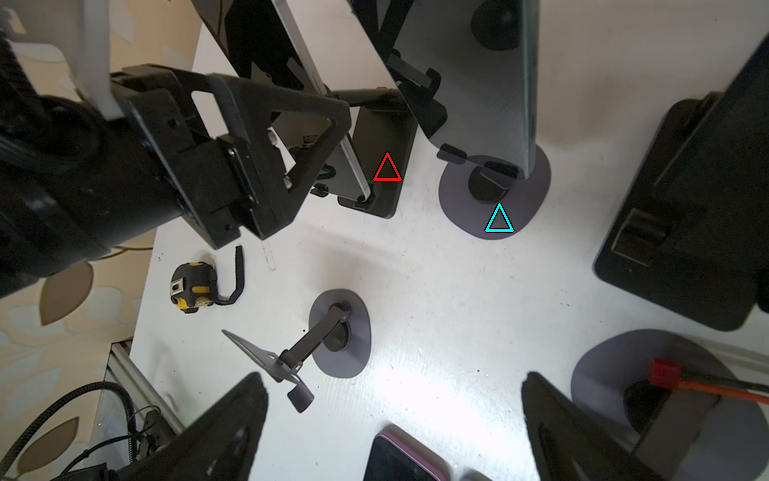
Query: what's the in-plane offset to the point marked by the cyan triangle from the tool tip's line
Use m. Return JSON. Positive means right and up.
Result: {"right_m": 0.086, "up_m": 0.001}
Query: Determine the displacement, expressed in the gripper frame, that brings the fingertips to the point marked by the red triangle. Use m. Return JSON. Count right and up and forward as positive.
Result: {"right_m": -0.003, "up_m": 0.023, "forward_m": 0.203}
